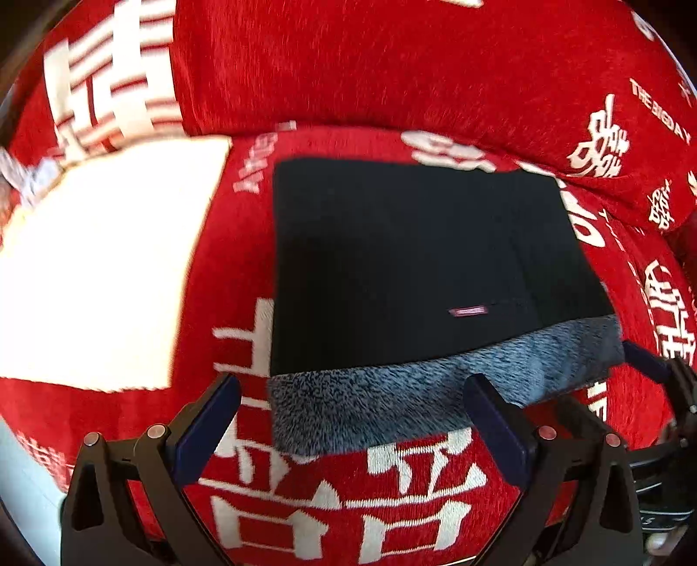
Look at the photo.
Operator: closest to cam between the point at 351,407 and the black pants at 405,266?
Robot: The point at 351,407 is closest.
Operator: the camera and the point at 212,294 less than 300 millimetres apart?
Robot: yes
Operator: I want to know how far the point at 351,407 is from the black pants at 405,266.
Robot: Close to 82 millimetres.
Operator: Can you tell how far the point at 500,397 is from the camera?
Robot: Depth: 87 millimetres.
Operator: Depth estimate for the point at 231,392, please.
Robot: 102 millimetres or so.
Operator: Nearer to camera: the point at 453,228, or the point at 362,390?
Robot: The point at 362,390, it seems.
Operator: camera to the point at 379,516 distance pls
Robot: That's 141 millimetres.
